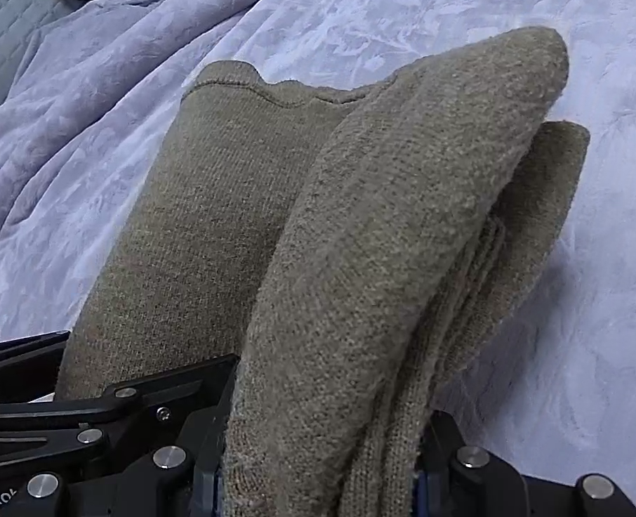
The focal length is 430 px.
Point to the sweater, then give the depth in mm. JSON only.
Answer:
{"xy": [400, 209], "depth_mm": 86}

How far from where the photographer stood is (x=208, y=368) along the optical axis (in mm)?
135

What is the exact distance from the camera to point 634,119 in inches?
7.94

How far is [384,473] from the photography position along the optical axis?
8.2 cm

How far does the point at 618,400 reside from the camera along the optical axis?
0.454ft

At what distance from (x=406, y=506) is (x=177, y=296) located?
0.358ft

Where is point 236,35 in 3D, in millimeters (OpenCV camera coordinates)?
(-102, -282, 488)

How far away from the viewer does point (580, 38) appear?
251 millimetres

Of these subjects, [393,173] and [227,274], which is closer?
[393,173]

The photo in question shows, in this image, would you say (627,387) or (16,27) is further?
(16,27)

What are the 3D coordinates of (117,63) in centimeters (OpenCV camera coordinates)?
(-27.8, -27.2, 51.1)

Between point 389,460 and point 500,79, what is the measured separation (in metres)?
0.089

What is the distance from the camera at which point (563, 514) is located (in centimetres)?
6.3

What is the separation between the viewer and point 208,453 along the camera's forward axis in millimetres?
83

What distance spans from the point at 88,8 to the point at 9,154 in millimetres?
655

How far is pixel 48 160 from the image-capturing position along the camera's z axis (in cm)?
52.5

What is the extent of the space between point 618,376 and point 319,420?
0.462 feet

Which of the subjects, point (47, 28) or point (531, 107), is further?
point (47, 28)
